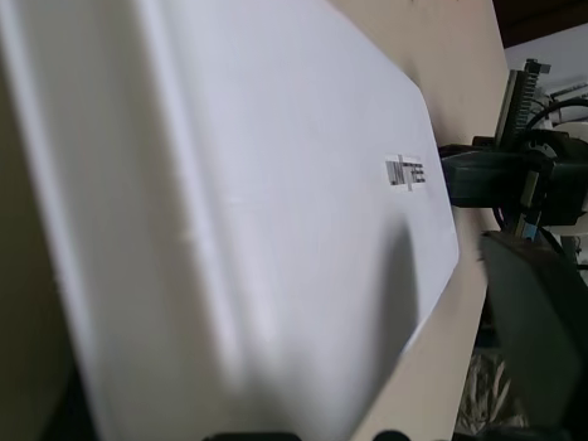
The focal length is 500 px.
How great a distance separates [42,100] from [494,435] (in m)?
0.077

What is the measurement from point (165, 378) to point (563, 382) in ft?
0.211

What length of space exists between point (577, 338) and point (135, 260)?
0.071 m

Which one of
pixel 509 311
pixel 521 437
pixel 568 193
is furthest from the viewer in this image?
pixel 568 193

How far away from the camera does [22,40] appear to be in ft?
0.236

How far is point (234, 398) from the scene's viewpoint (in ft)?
0.228

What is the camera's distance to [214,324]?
0.227 ft

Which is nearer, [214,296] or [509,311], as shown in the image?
[214,296]

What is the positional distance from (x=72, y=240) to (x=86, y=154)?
0.012 metres

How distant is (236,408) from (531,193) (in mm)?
232

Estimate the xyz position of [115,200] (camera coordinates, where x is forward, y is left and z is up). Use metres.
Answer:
(0.070, 0.025, 0.003)

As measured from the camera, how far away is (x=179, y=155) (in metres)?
0.069

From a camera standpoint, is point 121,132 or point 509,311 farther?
point 509,311

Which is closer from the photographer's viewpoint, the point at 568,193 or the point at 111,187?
the point at 111,187

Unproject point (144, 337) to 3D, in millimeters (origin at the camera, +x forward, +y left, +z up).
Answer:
(70, 21, -16)

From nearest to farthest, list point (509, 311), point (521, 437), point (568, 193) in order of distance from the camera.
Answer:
point (521, 437) < point (509, 311) < point (568, 193)

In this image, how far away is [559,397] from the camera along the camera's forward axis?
3.22 inches

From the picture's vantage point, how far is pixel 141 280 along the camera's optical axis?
0.230 feet

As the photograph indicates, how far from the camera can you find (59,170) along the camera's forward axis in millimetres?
72

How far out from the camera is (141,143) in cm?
6.9

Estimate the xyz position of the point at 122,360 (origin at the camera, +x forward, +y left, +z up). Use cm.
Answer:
(7.1, 2.4, -2.0)

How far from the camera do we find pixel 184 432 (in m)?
0.070
